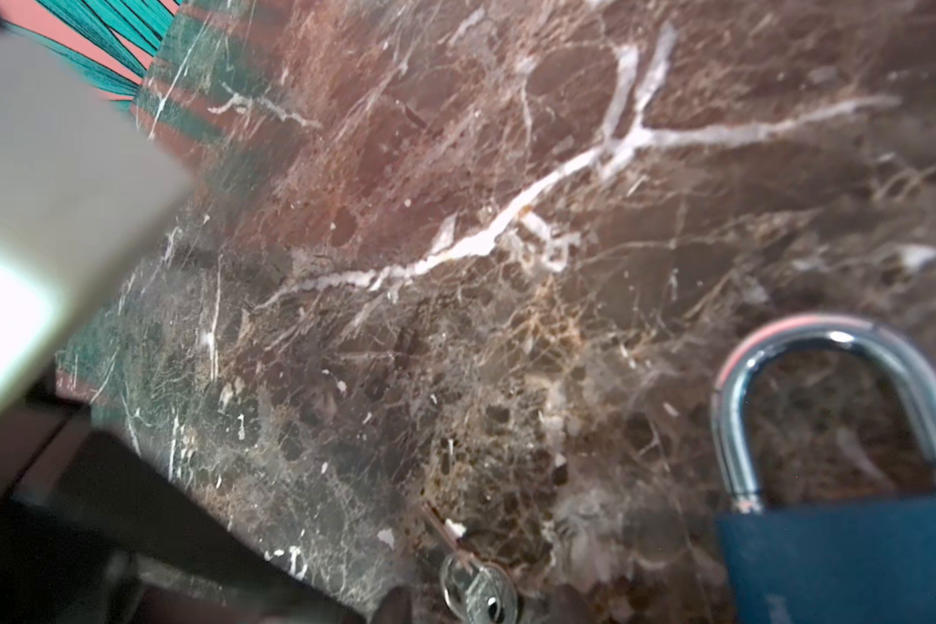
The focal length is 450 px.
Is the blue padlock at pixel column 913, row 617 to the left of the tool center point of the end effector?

no

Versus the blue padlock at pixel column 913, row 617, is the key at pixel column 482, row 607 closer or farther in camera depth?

farther

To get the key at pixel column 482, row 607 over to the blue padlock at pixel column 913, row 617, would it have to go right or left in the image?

right

